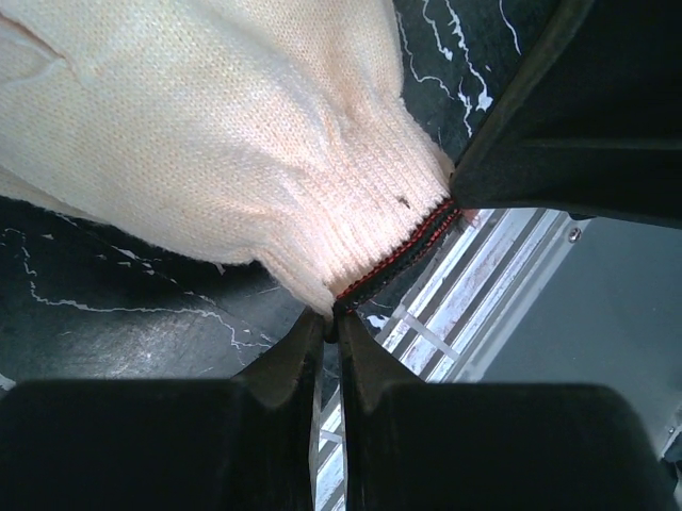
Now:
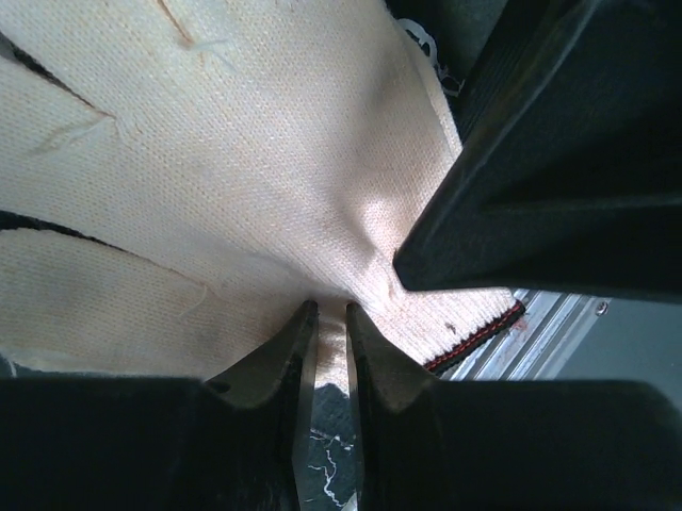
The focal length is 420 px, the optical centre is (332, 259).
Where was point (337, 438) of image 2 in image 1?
hidden
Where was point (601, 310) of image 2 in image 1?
[574, 236]
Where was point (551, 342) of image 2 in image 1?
[523, 268]
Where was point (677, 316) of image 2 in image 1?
[655, 254]
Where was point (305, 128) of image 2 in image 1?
out of view
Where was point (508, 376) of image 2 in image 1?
[480, 302]
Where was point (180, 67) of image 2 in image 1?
out of view
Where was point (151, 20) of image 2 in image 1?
out of view
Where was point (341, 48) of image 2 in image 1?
out of view
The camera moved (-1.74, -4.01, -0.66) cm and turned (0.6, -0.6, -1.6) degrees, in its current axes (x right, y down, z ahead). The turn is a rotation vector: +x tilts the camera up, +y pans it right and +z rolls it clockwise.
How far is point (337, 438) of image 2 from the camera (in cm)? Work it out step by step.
Match in image 1: hidden, so can't triangulate
Depth ≈ 18.9 cm
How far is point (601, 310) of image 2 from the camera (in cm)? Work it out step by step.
Match in image 1: (574, 236)
Lens distortion: small
Corrected for the turn = (574, 236) rotated by (-0.6, 0.6, 1.6) degrees = (580, 247)
Disparity in y = 247 - 310 = -63 px
Pixels from centre = 247 - 259 = -12 px
Depth = (focal length × move down - pixels from centre × move ahead) / disparity = (420 × (-4.01) - (-12) × (-0.66)) / (-63) = (-1684.2 - 7.92) / (-63) = -1692.12 / (-63) = 26.9 cm
